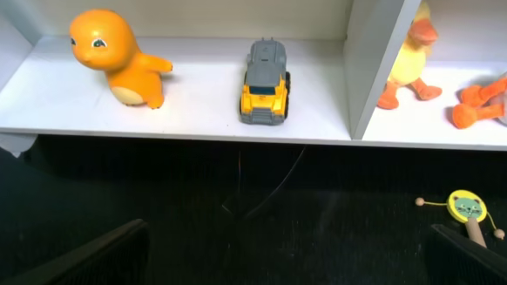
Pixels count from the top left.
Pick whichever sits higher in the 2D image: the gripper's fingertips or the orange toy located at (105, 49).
The orange toy located at (105, 49).
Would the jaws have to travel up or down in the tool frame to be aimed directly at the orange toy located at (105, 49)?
Up.
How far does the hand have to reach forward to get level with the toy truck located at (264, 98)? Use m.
Around 0.266 m.
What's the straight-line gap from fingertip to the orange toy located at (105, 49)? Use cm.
Around 31.3 cm.
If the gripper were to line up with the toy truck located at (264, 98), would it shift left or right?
Left.
